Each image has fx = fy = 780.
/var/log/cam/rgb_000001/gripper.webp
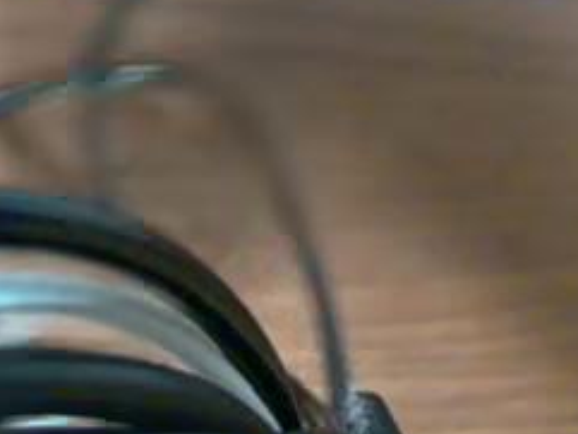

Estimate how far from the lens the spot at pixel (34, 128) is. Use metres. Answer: It's 0.214m away.
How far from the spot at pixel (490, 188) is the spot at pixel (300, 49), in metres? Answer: Around 0.070m, point to point.
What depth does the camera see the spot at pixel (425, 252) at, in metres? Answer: Looks like 0.230m.
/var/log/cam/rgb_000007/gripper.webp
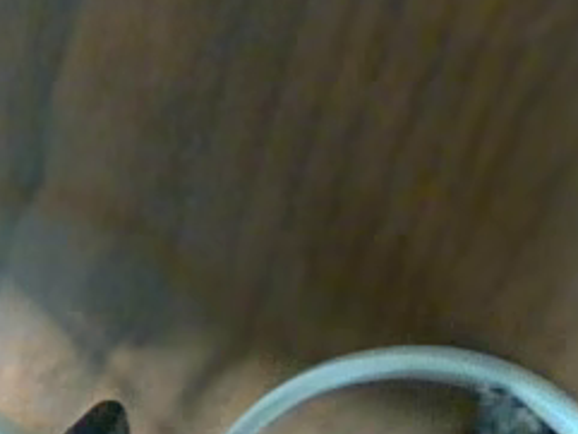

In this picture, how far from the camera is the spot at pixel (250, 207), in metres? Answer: It's about 0.098m away.
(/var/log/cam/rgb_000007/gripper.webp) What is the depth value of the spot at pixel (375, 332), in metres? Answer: 0.099m.
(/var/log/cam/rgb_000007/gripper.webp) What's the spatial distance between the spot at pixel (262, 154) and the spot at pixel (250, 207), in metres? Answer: 0.008m
